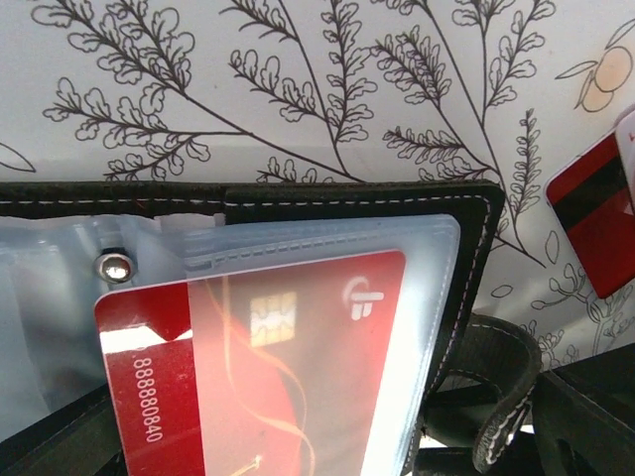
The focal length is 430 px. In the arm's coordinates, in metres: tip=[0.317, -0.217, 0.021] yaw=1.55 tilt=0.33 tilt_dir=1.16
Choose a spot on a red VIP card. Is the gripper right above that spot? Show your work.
Red VIP card: pixel (244, 352)
Spot straight below the gripper: (349, 390)
Offset right in the picture ≈ -0.020 m
Offset up in the picture ≈ 0.020 m
Picture right, in the arm's axes = (cos(yaw), sin(yaw)) = (cos(1.55), sin(1.55)) = (0.021, 1.000)
Picture up, in the arm's axes = (-sin(yaw), cos(yaw)) = (-1.000, 0.021)
Move = offset right × picture right + offset up × picture up = -0.020 × (0.021, 1.000) + 0.020 × (-1.000, 0.021) = (-0.020, -0.020) m
New position = tip + move = (0.317, -0.217) + (-0.020, -0.020) = (0.297, -0.237) m
Length of the move = √((-0.020)² + (-0.020)²) = 0.028 m
Lined up (within 0.02 m)? 0.028 ≥ 0.02, so no
